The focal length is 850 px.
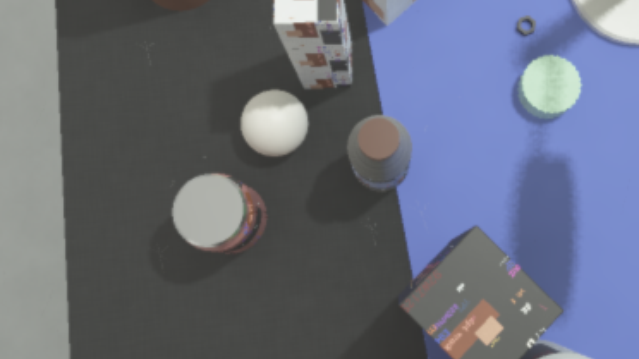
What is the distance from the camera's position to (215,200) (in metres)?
0.664

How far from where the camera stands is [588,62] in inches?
29.27

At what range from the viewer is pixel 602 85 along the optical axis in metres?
0.740

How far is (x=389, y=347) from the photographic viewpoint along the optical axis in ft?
2.412

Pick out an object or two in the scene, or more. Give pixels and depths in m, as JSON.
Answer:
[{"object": "ball", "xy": [273, 122], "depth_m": 0.708}]
